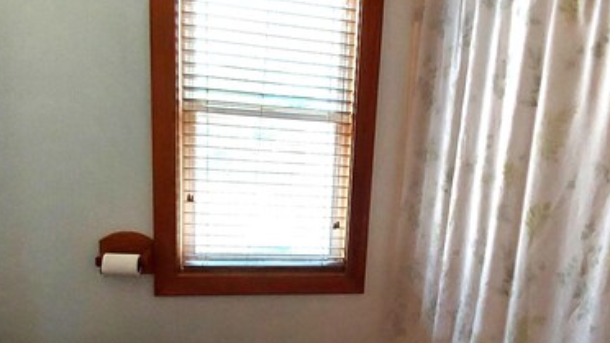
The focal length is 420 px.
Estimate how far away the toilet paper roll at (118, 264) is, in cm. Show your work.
Edge pixels: (100, 263), (139, 265)
Physical size ≈ 14.8 cm
Apparent size = √((139 − 100)² + (265 − 263)²) = 39 px
Depth = focal length × physical size / apparent size = 420 × 14.8 / 39 = 159.4 cm
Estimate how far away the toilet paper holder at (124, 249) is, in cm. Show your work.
Edge pixels: (95, 258), (154, 258)
Physical size ≈ 23.0 cm
Apparent size = 154 − 95 = 59 px
Depth = focal length × physical size / apparent size = 420 × 23.0 / 59 = 163.7 cm
